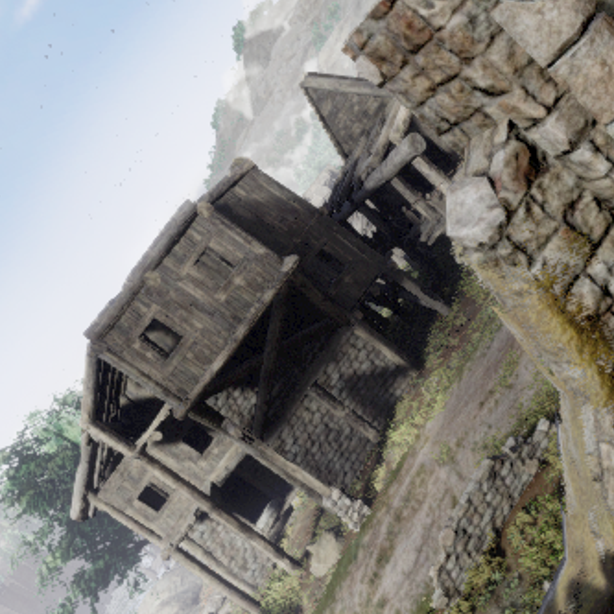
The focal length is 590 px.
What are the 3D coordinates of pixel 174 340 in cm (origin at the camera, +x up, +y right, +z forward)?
(-144, -543, 2479)

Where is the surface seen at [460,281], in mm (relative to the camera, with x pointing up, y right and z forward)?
(851, 5297, 20056)

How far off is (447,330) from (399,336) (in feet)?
15.1

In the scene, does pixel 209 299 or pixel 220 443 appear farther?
pixel 220 443

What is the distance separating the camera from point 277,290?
16.0 metres

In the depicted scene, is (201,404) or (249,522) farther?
(249,522)

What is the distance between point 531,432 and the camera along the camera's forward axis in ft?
37.3

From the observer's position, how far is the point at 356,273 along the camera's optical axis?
18897mm

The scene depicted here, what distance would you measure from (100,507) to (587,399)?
1824 centimetres

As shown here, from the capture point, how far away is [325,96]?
22.4 meters

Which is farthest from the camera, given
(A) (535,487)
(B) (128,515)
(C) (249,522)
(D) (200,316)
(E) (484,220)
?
(C) (249,522)

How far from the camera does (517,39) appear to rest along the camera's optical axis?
4557 millimetres

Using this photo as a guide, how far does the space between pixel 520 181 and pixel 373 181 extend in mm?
14994

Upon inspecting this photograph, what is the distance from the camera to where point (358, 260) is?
18932mm

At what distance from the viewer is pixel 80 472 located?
1958 centimetres

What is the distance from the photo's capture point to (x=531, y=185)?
4911 millimetres

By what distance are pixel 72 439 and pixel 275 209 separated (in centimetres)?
1744

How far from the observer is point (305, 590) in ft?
56.4

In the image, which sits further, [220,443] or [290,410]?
[220,443]

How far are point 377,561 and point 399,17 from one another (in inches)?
487

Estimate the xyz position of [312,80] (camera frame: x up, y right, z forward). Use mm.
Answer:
(8252, 267, 22159)

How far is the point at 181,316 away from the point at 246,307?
5.55ft

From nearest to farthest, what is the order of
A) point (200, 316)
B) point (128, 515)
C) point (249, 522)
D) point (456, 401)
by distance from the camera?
point (456, 401), point (200, 316), point (128, 515), point (249, 522)
